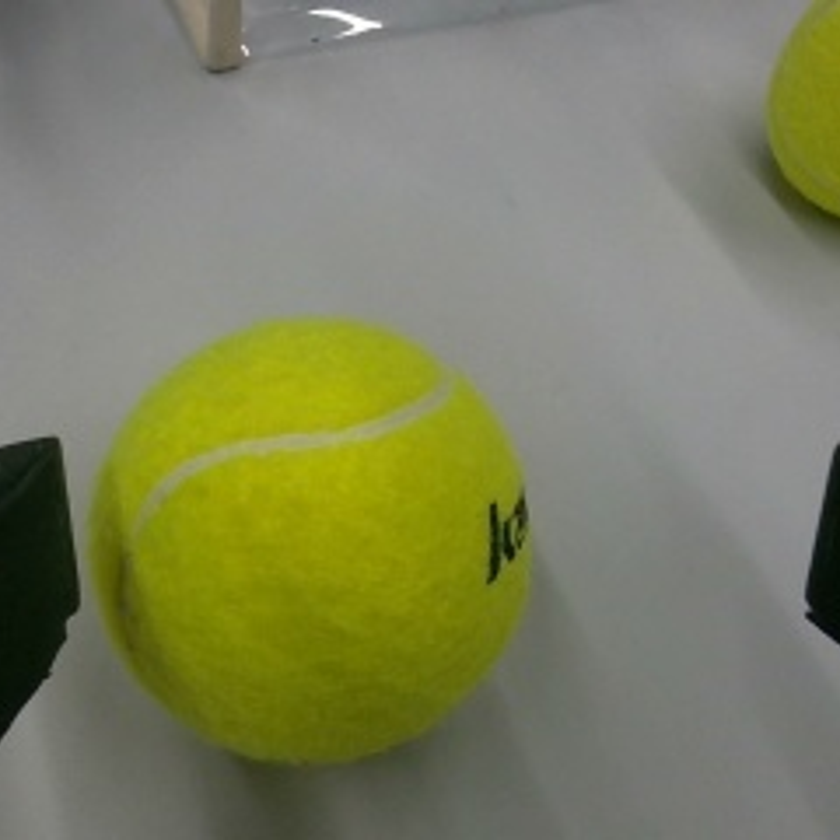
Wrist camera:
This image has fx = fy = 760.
Does the tennis ball located at (313,547) surpass 30 millimetres in width? True or false? Answer: True
distance camera the tennis ball located at (313,547)
Report lengths in mm. Tell me briefly. Answer: The tennis ball located at (313,547) is at a depth of 88 millimetres.
